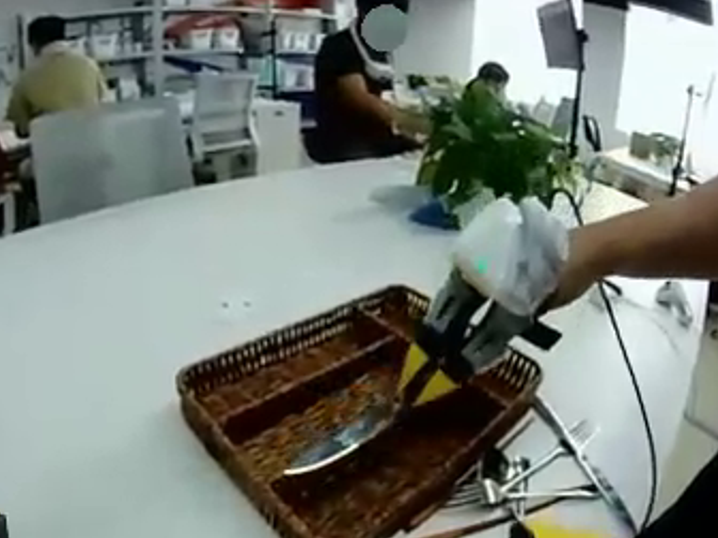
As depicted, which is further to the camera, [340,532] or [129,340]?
[129,340]

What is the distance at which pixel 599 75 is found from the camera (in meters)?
3.958

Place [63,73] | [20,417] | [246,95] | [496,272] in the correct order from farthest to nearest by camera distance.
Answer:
[246,95] → [63,73] → [20,417] → [496,272]

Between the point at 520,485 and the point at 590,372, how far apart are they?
256 mm

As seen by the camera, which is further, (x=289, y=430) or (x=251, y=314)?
(x=251, y=314)

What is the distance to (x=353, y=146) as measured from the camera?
1.602 m

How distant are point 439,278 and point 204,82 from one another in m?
2.194

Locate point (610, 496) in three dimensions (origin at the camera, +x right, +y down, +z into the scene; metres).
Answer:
(0.293, 0.235, 0.399)

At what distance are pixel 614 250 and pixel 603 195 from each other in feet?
4.572

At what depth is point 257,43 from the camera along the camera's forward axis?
13.535 feet

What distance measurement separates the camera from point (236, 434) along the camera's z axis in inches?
15.74

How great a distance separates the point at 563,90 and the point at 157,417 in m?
4.788

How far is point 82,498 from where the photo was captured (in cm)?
30.5

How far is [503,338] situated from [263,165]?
248.6 centimetres

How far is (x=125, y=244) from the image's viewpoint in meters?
0.716

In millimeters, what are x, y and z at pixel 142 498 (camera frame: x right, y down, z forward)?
(-182, 202, 325)

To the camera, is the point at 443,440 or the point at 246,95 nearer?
the point at 443,440

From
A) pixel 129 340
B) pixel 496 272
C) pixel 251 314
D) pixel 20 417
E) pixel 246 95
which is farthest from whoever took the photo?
pixel 246 95

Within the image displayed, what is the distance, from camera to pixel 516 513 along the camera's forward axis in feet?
1.247

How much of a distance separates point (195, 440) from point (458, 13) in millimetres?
5505

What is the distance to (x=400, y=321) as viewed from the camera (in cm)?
61.2

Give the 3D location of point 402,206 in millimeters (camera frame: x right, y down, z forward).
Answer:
(103, -144, 1034)

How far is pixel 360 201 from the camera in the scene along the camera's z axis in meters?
1.016
